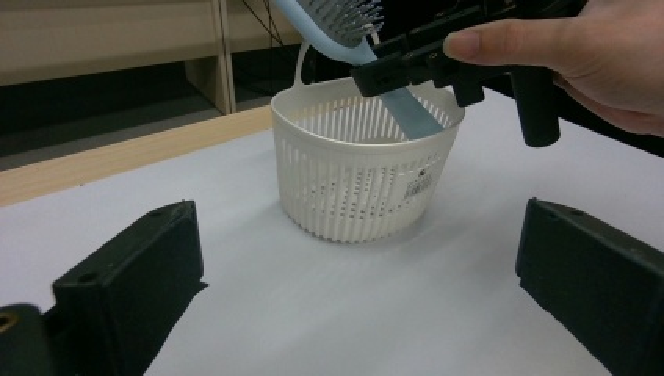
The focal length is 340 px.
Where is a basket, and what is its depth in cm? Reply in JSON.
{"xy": [357, 176], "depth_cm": 23.5}
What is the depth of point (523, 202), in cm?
35.3
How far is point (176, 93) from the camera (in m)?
1.941
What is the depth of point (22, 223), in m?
0.275
